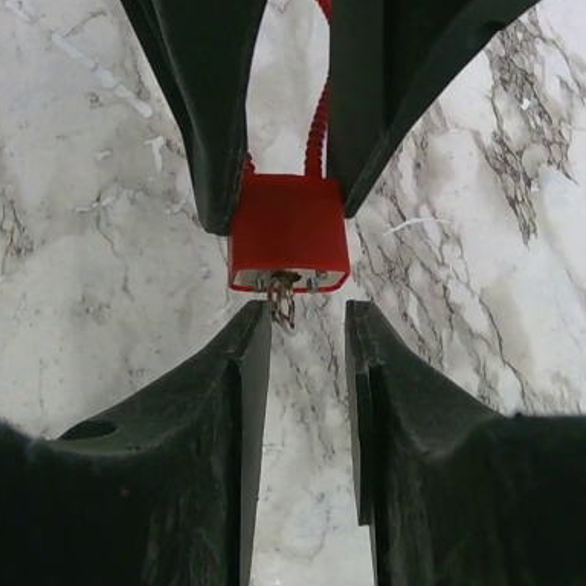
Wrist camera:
The physical width of the red lock at (x=290, y=222) comes out to 3.2 centimeters.
